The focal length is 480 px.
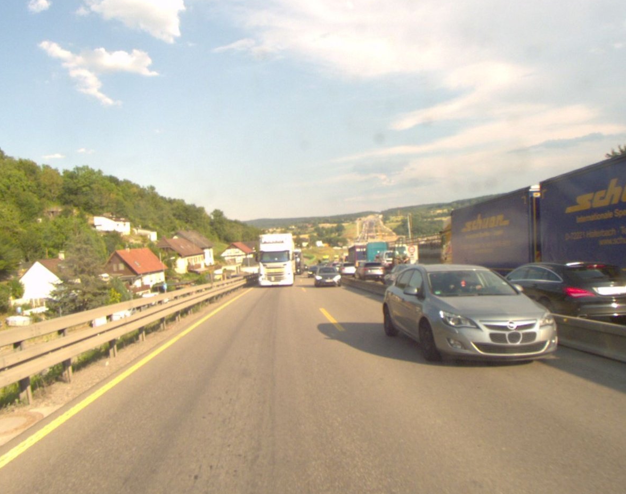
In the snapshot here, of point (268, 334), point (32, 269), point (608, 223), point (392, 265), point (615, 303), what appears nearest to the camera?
point (615, 303)

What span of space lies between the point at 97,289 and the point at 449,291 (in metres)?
55.7

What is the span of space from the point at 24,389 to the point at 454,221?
2215 centimetres

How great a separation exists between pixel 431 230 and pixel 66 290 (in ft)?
144

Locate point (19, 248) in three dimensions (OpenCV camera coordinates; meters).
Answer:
(-45.37, 0.39, 70.80)

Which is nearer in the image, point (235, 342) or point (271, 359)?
point (271, 359)

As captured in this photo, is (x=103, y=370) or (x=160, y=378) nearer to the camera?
(x=160, y=378)

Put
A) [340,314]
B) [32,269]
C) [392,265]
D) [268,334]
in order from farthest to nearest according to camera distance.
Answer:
[32,269] → [392,265] → [340,314] → [268,334]

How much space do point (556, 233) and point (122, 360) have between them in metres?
13.2

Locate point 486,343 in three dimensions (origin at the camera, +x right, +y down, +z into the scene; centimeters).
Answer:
(257, 148, 753)

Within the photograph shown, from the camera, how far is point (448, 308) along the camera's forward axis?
26.3 ft

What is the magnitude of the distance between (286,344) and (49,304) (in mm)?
64656

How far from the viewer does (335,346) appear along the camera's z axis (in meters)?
9.61

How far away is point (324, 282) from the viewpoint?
3354 cm

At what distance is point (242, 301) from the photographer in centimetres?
2279

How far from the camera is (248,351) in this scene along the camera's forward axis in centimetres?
942

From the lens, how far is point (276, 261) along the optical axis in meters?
35.6

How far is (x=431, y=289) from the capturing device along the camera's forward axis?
1054 cm

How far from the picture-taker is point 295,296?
24810mm

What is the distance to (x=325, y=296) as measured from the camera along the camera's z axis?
80.4ft

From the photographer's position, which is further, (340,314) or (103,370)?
(340,314)

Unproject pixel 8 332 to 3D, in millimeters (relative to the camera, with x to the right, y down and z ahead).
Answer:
(-30356, 8561, 45098)

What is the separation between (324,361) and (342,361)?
31 centimetres
